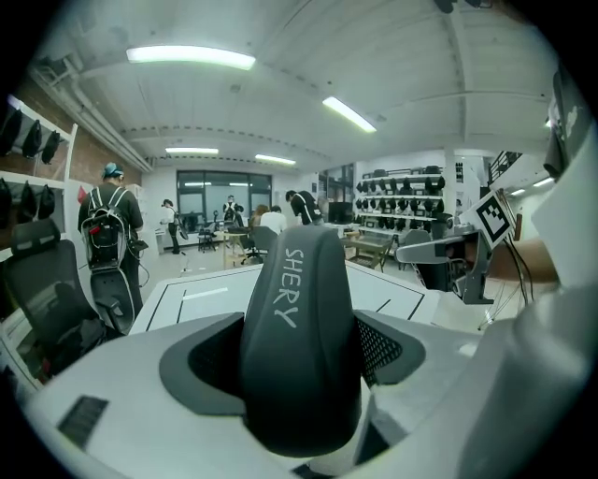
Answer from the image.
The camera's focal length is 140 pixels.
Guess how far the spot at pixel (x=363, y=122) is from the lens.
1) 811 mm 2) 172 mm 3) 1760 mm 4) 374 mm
3)
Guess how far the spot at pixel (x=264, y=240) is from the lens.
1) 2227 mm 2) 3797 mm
1)
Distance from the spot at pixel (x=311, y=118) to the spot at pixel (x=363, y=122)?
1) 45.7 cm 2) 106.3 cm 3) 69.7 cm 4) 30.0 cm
2)
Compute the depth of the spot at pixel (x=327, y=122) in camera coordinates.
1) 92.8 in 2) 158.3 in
1)
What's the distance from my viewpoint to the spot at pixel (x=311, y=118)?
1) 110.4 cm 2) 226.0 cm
2)
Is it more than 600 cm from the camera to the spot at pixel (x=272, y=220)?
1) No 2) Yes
1)
